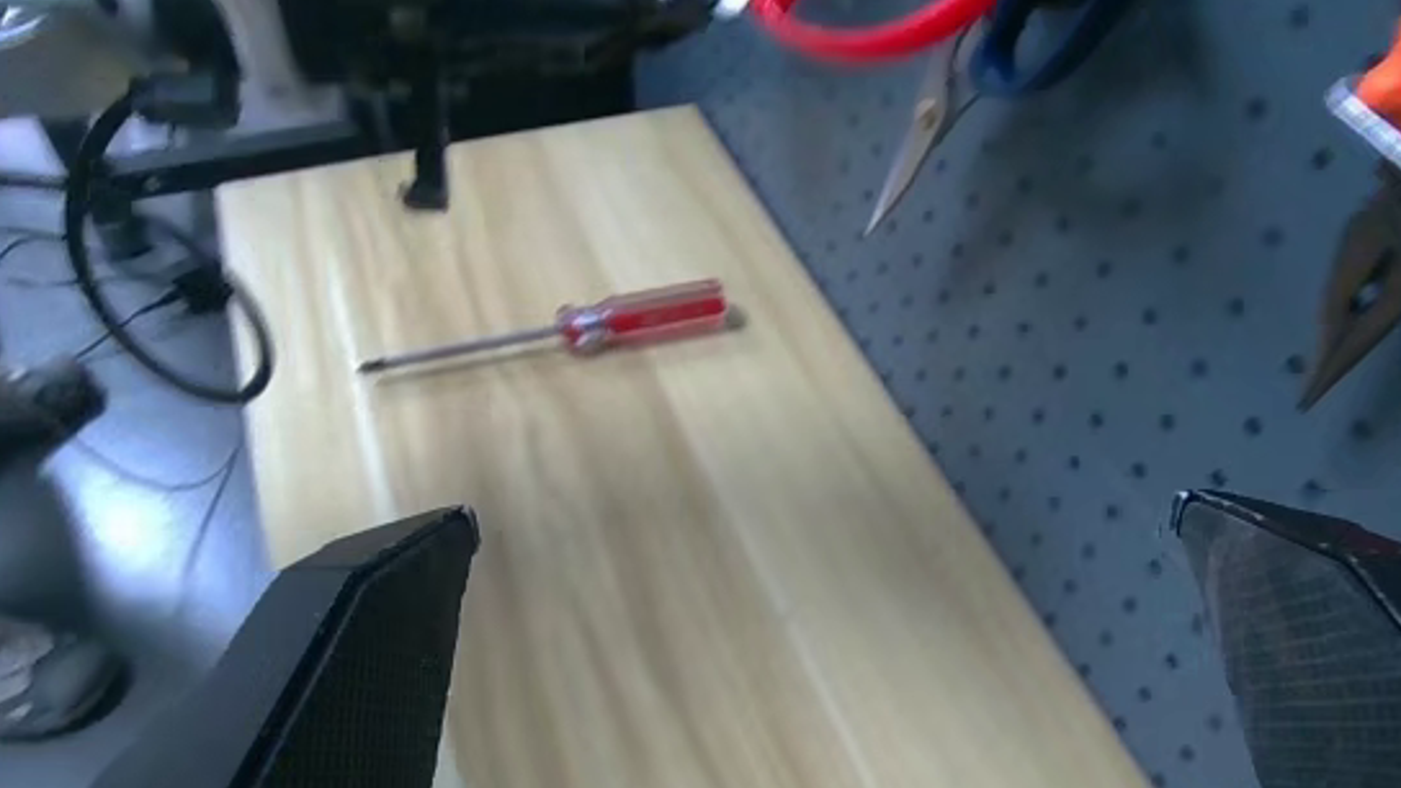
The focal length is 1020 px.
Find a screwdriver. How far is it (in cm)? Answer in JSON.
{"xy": [688, 307], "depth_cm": 50.3}
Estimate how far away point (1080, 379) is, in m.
0.353
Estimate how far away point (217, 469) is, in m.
1.246
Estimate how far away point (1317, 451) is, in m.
0.270
